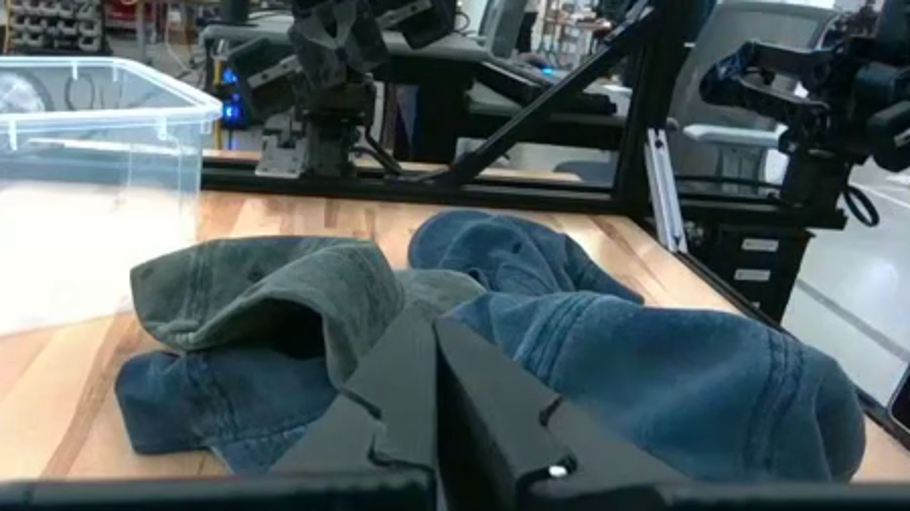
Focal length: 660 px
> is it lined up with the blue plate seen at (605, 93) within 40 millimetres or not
can't see any blue plate
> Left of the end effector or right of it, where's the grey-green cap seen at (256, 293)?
left
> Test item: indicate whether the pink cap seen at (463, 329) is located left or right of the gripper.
not found
